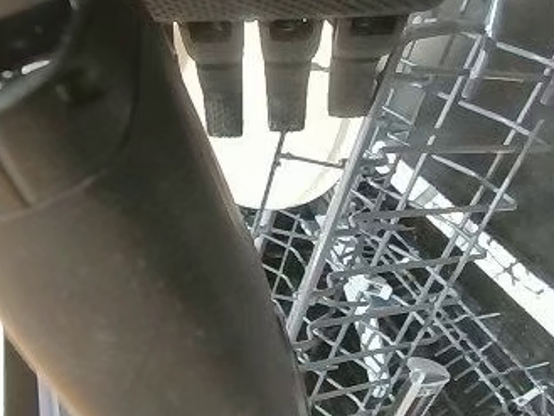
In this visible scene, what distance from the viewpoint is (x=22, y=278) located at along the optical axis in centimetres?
5.3

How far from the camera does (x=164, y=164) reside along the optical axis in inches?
2.14

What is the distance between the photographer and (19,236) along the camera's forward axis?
0.164ft

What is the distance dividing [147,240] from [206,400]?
0.085 feet

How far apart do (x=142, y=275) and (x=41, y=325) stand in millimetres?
14

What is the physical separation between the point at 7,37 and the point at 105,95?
10 millimetres

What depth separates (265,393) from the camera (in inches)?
2.90

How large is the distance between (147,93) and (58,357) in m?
0.03

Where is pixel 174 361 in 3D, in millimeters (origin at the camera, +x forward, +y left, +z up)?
(62, 13, -19)

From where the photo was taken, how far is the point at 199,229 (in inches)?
2.35

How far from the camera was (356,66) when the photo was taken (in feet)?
0.45

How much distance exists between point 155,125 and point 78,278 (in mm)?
19

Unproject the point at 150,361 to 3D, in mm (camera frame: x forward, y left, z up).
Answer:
(61, 16, -19)

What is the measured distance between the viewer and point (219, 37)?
125 mm

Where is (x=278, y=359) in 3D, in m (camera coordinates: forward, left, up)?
(0.076, 0.000, -0.023)

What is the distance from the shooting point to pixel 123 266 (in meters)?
0.05

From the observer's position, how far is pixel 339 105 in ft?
0.51

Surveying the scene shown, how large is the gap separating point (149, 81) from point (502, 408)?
1.849 feet
